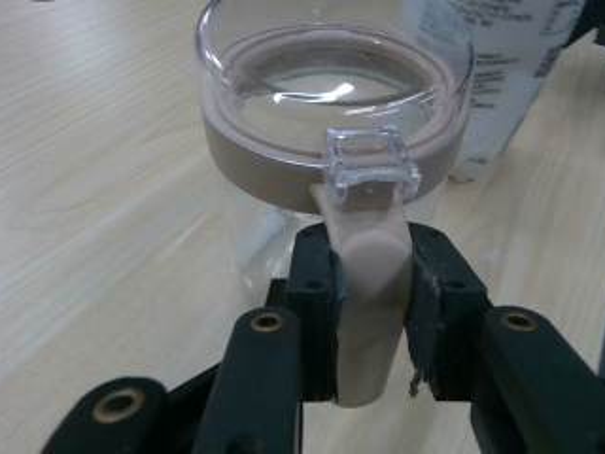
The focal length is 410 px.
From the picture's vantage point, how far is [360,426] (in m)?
0.146

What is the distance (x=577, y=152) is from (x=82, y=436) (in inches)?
11.37

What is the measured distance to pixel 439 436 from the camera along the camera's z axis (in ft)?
0.468

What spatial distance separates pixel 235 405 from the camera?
0.054 metres

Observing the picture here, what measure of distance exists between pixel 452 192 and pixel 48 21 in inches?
14.47

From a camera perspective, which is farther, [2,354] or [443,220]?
[443,220]

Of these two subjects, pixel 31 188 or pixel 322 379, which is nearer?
pixel 322 379

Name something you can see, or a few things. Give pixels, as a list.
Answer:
- clear jar (335, 86)

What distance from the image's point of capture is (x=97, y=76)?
1.003 ft

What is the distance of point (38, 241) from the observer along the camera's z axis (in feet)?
0.673

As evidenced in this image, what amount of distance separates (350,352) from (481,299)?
34mm

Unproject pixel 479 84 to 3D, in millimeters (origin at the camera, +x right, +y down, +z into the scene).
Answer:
(77, -62, 173)

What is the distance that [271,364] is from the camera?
0.061 m

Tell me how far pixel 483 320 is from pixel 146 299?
0.151m

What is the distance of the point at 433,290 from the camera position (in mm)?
75

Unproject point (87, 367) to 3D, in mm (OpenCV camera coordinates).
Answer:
(-82, 54, 163)

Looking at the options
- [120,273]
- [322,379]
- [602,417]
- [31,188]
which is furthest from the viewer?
[31,188]

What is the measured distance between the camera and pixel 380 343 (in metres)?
0.093
